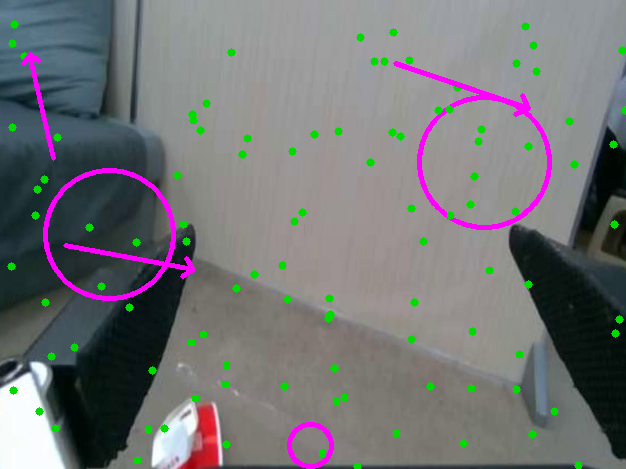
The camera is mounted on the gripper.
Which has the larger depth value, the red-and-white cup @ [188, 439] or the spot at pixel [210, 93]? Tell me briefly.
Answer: The spot at pixel [210, 93] is the farther one.
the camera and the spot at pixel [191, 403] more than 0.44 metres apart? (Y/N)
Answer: Y
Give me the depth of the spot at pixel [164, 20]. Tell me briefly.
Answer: It's 1.114 metres away.
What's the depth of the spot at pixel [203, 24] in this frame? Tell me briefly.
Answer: I'd say 1.080 metres.
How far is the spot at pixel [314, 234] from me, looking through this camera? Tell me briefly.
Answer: The camera is 1.106 metres from the spot at pixel [314, 234].
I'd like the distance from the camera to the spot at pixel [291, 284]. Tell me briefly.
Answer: 1.162 metres.
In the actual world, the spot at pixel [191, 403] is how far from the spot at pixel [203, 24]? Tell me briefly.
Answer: Best guess: 0.841 metres.
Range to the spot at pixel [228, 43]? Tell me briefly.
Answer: Its depth is about 1.068 metres.
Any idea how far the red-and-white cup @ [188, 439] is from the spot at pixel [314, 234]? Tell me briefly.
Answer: roughly 0.613 metres
